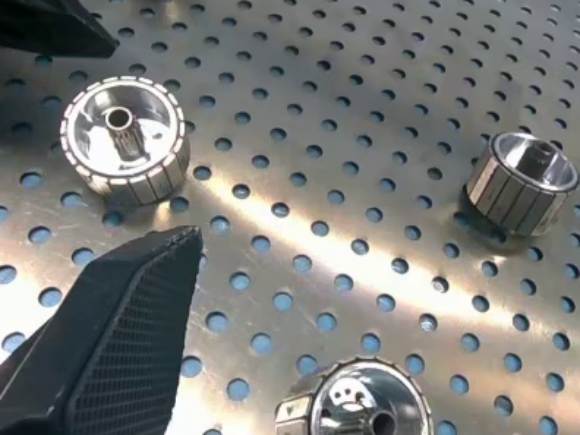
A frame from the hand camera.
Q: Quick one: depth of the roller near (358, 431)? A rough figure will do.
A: 0.14 meters
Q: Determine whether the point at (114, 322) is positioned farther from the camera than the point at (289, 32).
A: no
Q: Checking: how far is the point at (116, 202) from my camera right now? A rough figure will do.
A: 0.19 meters
